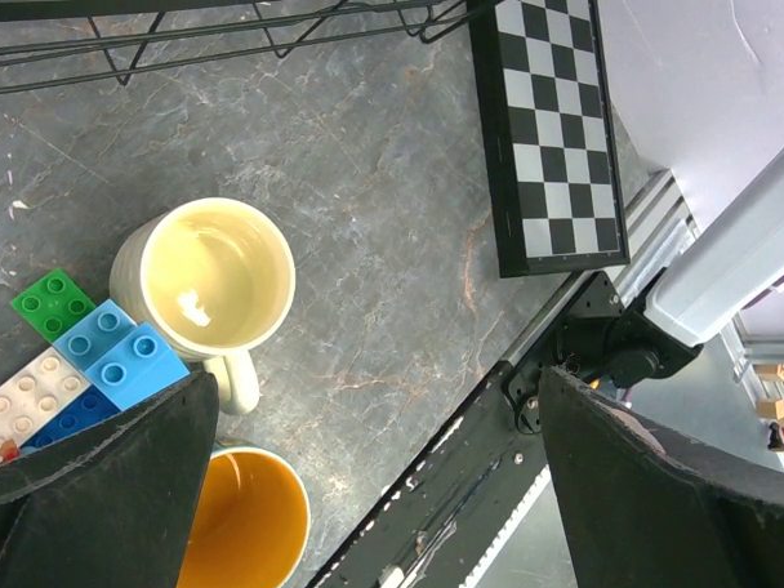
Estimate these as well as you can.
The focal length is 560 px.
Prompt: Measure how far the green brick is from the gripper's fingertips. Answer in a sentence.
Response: I'd put it at 24.6 centimetres.

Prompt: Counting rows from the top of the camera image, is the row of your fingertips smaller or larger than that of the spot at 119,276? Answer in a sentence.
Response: The row number is larger for the fingertips.

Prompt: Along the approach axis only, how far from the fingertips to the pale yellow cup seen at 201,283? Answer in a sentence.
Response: The pale yellow cup seen at 201,283 is 18.5 centimetres ahead.

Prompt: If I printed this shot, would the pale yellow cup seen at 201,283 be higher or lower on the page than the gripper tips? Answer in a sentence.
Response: The pale yellow cup seen at 201,283 is higher in the shot.

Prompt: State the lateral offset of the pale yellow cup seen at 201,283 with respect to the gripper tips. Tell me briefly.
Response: From here, 12.4 centimetres left.

